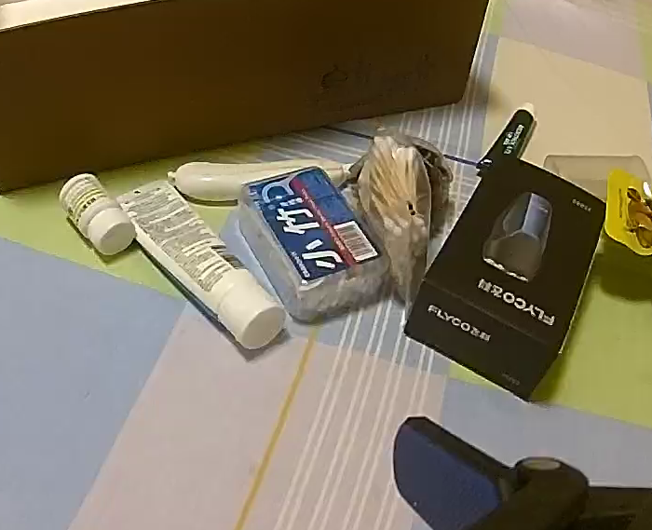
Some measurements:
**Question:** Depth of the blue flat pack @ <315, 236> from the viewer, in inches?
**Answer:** approximately 14.7 inches

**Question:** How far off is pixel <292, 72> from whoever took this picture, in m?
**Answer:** approximately 0.423 metres

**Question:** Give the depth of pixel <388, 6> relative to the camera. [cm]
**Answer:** approximately 41.2 centimetres

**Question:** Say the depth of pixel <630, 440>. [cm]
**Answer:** approximately 34.8 centimetres

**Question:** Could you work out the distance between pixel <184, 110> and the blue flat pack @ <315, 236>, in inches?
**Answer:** approximately 4.7 inches

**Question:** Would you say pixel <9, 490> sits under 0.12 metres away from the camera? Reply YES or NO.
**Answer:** NO

